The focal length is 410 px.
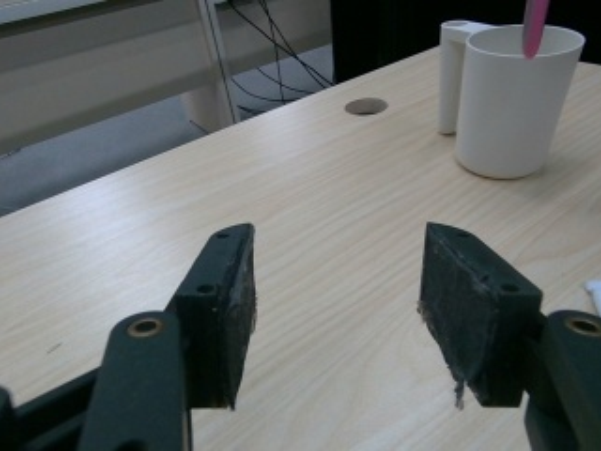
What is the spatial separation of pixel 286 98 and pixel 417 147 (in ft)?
6.003

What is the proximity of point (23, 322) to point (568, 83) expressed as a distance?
402mm

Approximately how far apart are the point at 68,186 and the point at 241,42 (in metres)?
0.941

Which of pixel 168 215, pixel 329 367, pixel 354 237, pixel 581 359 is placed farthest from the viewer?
pixel 168 215

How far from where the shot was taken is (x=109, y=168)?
180.8 cm

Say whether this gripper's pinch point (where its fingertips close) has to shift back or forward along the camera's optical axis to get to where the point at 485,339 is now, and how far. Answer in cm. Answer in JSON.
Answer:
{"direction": "back", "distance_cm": 3.9}

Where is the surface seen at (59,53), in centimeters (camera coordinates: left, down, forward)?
(70.3, -50.1, 118.9)

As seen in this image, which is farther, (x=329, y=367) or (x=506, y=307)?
(x=329, y=367)

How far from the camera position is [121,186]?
0.393 metres

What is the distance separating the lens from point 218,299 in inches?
2.86

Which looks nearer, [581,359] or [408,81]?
[581,359]

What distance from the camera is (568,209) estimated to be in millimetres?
286

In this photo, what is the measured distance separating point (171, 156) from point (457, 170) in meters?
0.282

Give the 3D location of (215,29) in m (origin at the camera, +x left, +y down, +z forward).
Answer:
(0.300, -0.690, 1.433)

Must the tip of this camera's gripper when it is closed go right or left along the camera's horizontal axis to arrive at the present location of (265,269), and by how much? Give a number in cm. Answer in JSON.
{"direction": "left", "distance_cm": 3.5}

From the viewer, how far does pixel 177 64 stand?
1408 mm

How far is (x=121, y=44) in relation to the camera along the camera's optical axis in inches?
50.17

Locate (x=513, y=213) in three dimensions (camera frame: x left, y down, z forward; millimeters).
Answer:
(-153, -9, 290)

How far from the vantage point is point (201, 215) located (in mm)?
339

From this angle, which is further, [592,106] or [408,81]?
[408,81]

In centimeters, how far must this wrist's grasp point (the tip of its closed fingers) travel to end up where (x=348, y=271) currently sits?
15.7

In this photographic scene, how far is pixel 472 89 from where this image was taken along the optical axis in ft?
0.967

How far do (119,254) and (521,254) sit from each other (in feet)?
0.934

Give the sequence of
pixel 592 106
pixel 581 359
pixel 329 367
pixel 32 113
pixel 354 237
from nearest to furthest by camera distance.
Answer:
1. pixel 581 359
2. pixel 329 367
3. pixel 354 237
4. pixel 592 106
5. pixel 32 113

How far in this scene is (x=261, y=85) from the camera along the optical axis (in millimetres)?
2168

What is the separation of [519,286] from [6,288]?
34.2cm

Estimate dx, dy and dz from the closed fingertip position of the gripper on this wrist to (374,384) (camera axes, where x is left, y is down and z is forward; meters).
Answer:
(-0.026, 0.072, 0.090)
